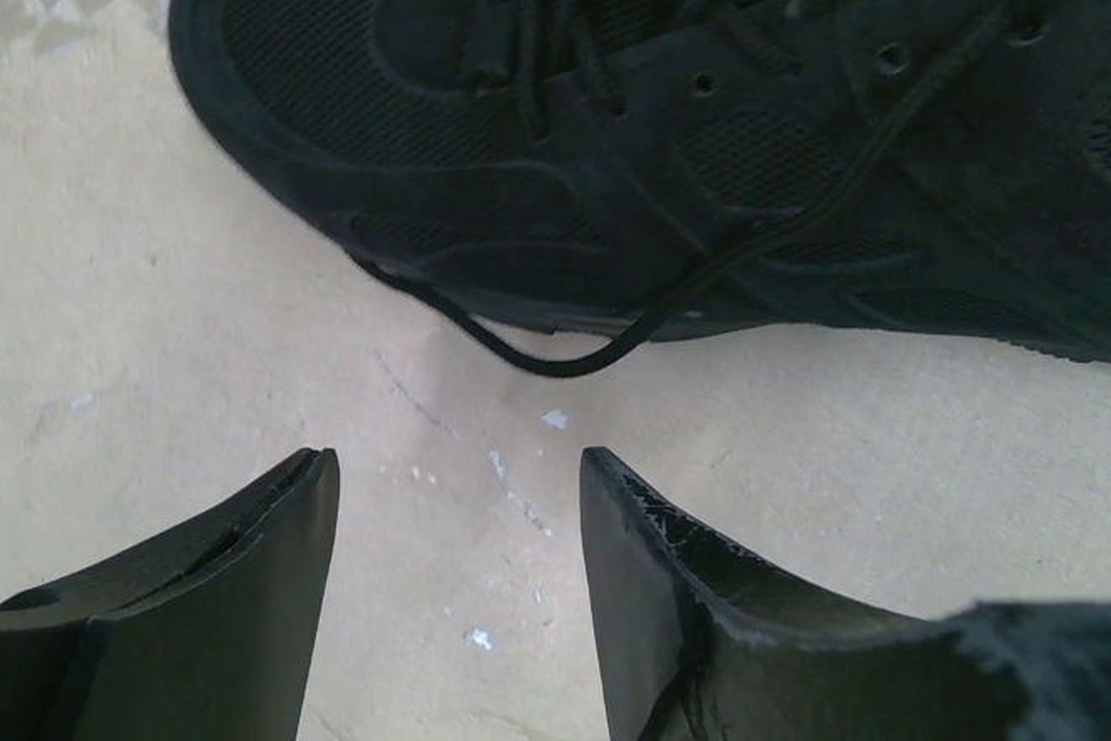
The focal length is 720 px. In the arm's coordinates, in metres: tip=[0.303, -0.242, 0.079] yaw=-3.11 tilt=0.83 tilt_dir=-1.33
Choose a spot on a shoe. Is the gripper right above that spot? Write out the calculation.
Shoe: pixel (633, 139)
Where the gripper would land: (514, 427)
Error right in the picture ≈ 0.036 m
Error up in the picture ≈ 0.063 m
Picture right, in the arm's axes = (cos(yaw), sin(yaw)) = (cos(-3.11), sin(-3.11)) = (-1.000, -0.032)
Picture up, in the arm's axes = (-sin(yaw), cos(yaw)) = (0.032, -1.000)
Move = error right · picture right + error up · picture up = 0.036 · (-1.000, -0.032) + 0.063 · (0.032, -1.000) = (-0.034, -0.064) m
New position = tip + move = (0.303, -0.242) + (-0.034, -0.064) = (0.269, -0.306) m
Distance to move = √((-0.034)² + (-0.064)²) = 0.072 m
Lined up (within 0.02 m)? 0.072 ≥ 0.02, so no
